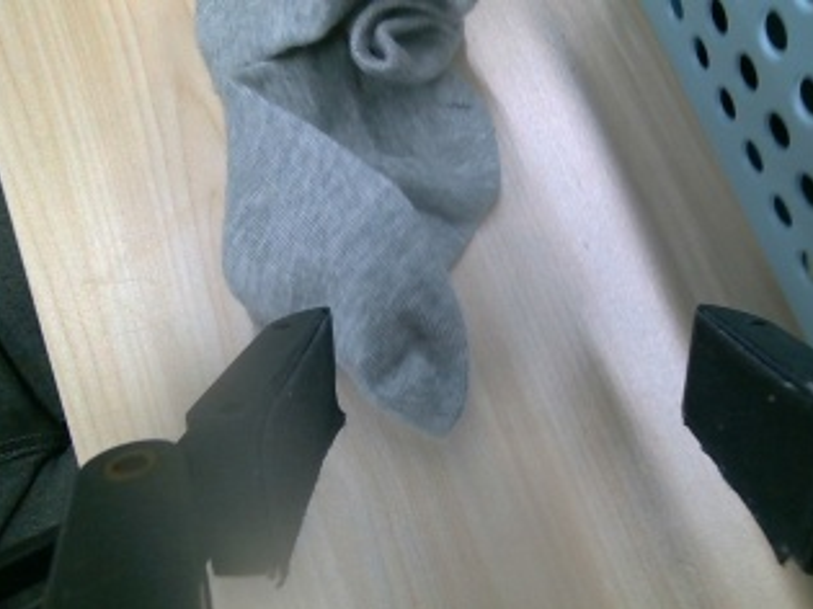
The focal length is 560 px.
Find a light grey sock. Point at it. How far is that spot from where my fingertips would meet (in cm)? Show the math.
Where the fingertips would meet: at (505, 341), depth ~ 11.2 cm
Light grey sock: at (365, 176), depth ~ 14.0 cm
Ahead = object depth - fingertip depth = 14.0 - 11.2 = 2.8 cm
Right of the fingertips ~ -3.3 cm
Down from the fingertips ~ -4.0 cm
Straight-line distance = sqrt(ahead**2 + right**2 + down**2) = sqrt(2.8**2 + (-3.3)**2 + (-4.0)**2) = 5.9 cm
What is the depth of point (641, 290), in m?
0.160
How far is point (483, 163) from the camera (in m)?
0.168
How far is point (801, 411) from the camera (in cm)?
6.9
